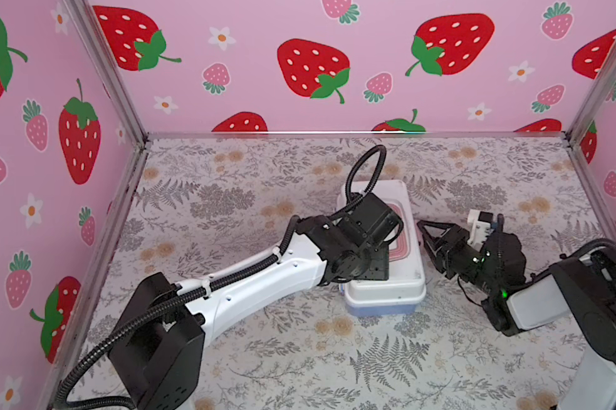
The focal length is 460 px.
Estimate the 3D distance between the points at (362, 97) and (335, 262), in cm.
68.0
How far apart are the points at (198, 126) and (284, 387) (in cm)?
73.7
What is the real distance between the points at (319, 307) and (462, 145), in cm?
59.3
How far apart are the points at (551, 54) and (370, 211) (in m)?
0.73
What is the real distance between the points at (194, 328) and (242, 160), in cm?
77.7
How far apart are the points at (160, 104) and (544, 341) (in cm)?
105.4
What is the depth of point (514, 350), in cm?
87.6
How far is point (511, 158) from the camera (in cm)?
119.3
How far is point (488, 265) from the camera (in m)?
0.78
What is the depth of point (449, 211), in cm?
108.5
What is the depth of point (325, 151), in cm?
120.9
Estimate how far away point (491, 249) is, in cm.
76.2
